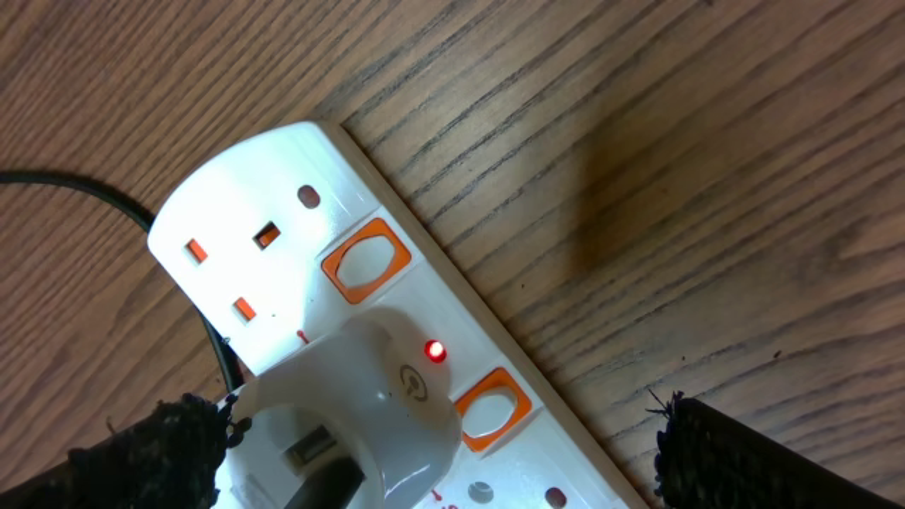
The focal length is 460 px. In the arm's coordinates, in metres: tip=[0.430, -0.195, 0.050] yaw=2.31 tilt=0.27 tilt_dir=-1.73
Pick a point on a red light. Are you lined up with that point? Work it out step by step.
Red light: at (434, 351)
Spot straight below the gripper: (469, 351)
Error right in the picture ≈ -0.010 m
Error up in the picture ≈ 0.001 m
Picture right, in the arm's axes = (cos(yaw), sin(yaw)) = (cos(2.31), sin(2.31)) = (-0.674, 0.739)
Picture up, in the arm's axes = (-sin(yaw), cos(yaw)) = (-0.739, -0.674)
Move = error right × picture right + error up × picture up = -0.010 × (-0.674, 0.739) + 0.001 × (-0.739, -0.674) = (0.006, -0.008) m
Goal = tip + move = (0.430, -0.195) + (0.006, -0.008) = (0.436, -0.203) m
Length of the move = √(0.006² + (-0.008)²) = 0.010 m
Lined up (within 0.02 m)? 0.010 < 0.02, so yes
